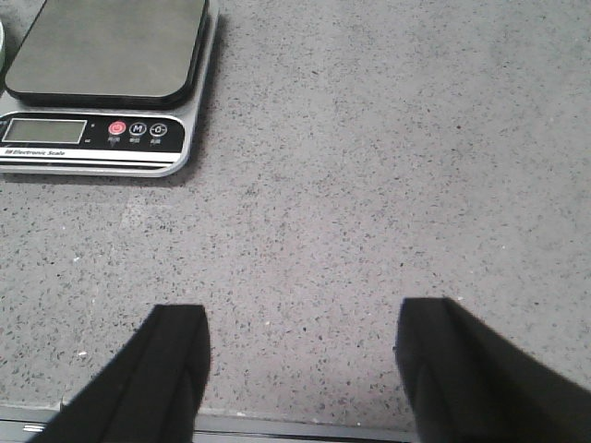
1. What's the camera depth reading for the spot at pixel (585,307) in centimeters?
27.4
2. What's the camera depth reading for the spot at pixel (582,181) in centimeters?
32.5
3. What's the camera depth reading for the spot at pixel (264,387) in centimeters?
25.0
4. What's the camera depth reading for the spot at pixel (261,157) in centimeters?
33.8
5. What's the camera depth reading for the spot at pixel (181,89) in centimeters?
32.8
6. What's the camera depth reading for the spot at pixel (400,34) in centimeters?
41.6
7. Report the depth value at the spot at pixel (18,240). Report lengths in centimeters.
30.0
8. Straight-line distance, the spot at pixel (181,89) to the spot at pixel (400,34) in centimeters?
21.2
